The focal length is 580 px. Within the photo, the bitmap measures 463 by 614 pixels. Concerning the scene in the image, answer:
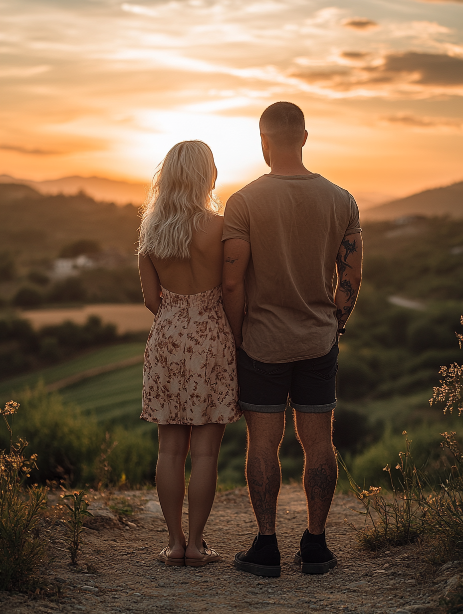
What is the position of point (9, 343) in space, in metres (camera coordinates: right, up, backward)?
(-22.79, -3.71, -59.62)

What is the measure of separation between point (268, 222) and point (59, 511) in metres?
2.13

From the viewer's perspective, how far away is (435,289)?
66.4 meters

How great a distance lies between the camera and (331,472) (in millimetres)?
2938

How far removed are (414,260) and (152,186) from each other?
75022mm

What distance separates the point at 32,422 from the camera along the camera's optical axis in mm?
10359

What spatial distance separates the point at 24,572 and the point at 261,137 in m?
2.29

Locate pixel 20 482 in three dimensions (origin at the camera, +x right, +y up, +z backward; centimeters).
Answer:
(-104, -87, -286)

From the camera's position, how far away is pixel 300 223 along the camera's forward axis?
2791mm

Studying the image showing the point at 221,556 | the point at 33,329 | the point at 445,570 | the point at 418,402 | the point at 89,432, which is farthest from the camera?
the point at 33,329

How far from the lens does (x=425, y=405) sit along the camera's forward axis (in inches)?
1432

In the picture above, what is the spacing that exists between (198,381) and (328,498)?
0.88 m

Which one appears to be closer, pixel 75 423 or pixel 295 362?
pixel 295 362

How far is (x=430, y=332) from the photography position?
54.4 meters

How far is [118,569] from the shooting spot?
2.94m

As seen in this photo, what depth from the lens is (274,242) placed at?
109 inches

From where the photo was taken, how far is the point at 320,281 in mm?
2863

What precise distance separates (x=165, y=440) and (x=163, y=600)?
0.77 m

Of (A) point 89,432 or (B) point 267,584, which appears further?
(A) point 89,432

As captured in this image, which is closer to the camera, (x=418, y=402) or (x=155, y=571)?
(x=155, y=571)

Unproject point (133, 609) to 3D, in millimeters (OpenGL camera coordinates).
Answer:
(-404, -1248, -2398)

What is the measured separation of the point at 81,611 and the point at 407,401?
40.4m

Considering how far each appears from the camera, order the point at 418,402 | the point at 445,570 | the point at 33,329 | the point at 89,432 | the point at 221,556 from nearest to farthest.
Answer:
the point at 445,570
the point at 221,556
the point at 89,432
the point at 418,402
the point at 33,329
